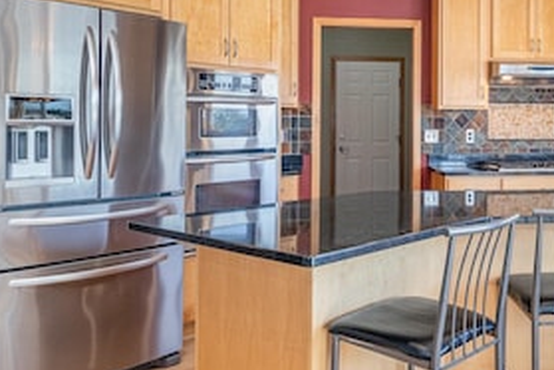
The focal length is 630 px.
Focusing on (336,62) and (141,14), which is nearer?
(141,14)

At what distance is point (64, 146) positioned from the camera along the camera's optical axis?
297 cm

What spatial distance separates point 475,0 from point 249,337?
3414 mm

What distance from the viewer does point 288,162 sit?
467 centimetres

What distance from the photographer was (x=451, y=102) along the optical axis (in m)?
4.66

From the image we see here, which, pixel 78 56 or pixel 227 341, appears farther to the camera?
pixel 78 56

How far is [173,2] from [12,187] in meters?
1.35

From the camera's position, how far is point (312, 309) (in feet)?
6.60

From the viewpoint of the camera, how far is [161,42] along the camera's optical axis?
3260 millimetres

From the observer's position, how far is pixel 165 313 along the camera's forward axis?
3.37m

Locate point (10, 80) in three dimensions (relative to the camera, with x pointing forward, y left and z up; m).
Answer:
(2.79, 1.04, 0.43)

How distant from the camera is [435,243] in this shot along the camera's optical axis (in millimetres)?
2415

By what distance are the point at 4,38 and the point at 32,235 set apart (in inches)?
31.9

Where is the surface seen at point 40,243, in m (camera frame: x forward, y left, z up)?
(2.93, 0.95, -0.23)

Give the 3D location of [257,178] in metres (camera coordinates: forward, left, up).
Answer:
(4.00, 0.10, 0.05)

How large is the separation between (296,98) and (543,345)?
2.63 m

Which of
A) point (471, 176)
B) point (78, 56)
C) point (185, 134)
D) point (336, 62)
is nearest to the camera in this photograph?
point (78, 56)

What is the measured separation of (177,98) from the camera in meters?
3.35

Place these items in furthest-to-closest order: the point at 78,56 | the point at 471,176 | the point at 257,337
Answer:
1. the point at 471,176
2. the point at 78,56
3. the point at 257,337

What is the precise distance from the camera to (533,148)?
4921mm

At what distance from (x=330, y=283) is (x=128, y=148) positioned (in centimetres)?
146

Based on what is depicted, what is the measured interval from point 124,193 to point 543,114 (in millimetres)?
3423
